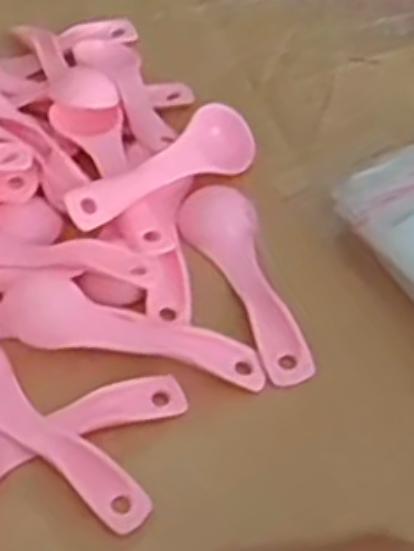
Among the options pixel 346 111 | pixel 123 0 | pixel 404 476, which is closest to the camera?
pixel 404 476

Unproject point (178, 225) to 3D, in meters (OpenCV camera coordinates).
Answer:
(-0.014, -0.024, 0.484)

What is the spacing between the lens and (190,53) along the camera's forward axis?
1.838 ft

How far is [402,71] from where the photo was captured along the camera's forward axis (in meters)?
0.544

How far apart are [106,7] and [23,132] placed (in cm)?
12.8

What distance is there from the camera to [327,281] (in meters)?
0.454

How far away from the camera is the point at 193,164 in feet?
1.598

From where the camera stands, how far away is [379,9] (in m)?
0.580

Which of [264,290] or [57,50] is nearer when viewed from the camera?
[264,290]

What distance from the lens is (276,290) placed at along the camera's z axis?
45.3 centimetres

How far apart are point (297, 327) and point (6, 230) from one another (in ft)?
0.460

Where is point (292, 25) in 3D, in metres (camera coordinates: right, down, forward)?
(0.047, -0.139, 0.568)

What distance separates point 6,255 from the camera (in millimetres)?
451

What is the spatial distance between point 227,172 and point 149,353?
4.42 inches

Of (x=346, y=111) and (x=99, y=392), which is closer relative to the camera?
(x=99, y=392)

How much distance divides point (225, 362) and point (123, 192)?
93mm

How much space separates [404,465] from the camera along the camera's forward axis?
41.8cm

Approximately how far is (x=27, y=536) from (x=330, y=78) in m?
0.288

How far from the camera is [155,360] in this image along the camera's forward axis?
0.429 m

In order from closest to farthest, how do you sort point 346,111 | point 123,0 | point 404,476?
point 404,476 → point 346,111 → point 123,0

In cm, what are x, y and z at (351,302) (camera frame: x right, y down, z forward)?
(6.3, 1.2, 45.3)

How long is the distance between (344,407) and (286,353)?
33 millimetres
